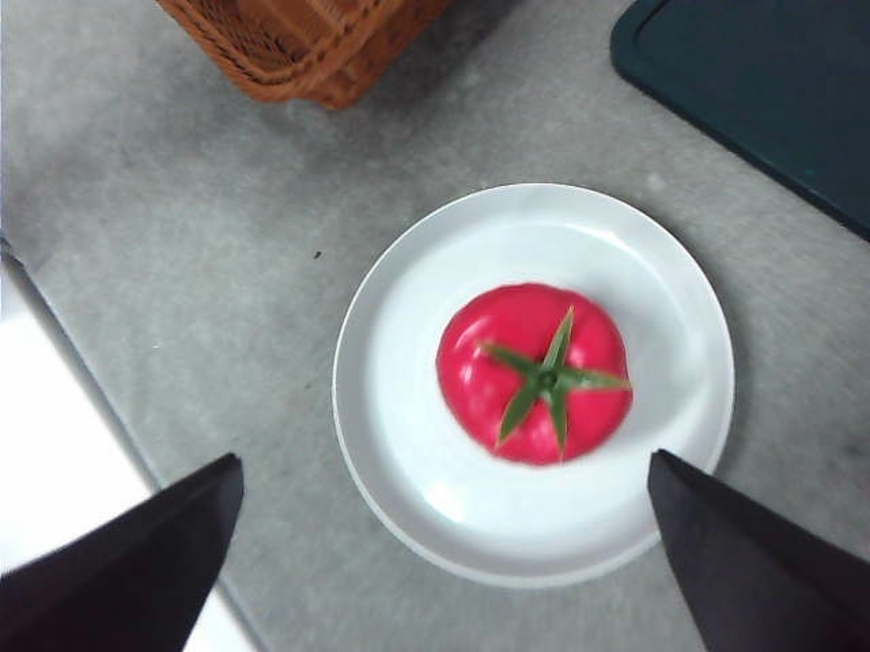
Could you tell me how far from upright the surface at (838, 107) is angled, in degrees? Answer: ~89 degrees
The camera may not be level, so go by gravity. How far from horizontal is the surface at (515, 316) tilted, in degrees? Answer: ~6 degrees
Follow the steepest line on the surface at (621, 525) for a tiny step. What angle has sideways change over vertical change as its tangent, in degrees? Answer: ~55 degrees
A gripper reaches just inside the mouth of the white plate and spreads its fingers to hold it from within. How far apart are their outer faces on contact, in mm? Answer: ~179 millimeters
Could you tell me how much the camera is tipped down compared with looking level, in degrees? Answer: ~66 degrees
